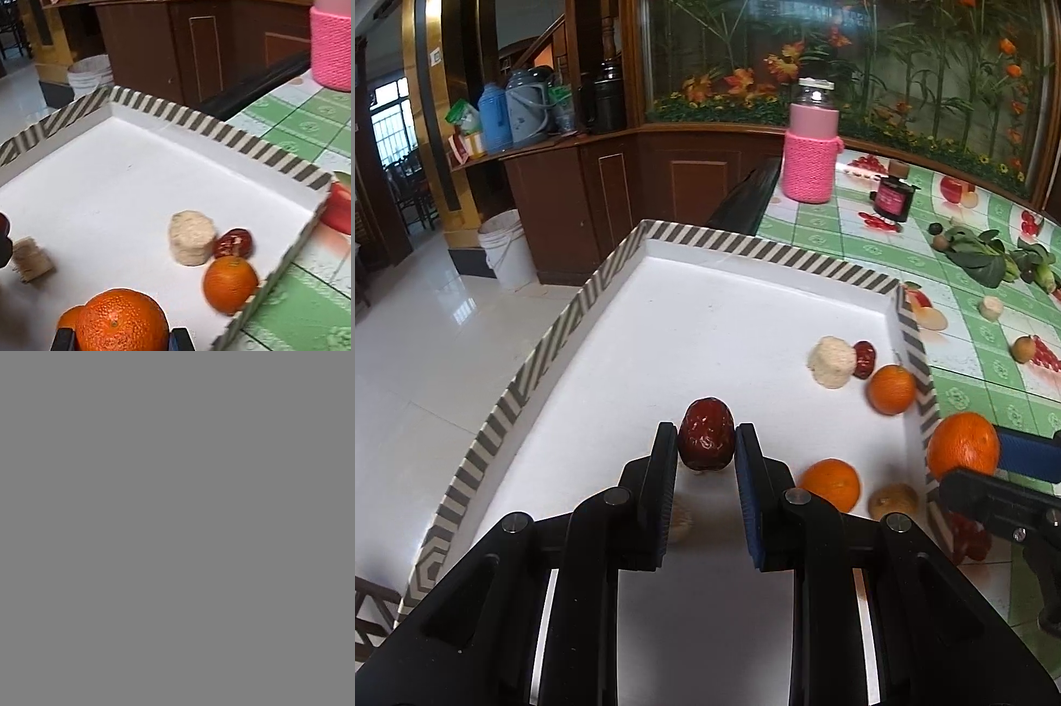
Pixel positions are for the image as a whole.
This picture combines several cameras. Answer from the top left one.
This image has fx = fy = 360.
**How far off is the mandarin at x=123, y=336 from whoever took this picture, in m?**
The depth is 0.101 metres.

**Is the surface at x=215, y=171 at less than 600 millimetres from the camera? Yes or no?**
Yes

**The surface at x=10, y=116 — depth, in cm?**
Its depth is about 238.9 centimetres.

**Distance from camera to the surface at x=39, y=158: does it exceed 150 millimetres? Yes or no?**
Yes

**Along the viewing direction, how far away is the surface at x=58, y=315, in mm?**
I'd say 191 millimetres.

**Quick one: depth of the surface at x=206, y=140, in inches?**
It's about 11.5 inches away.

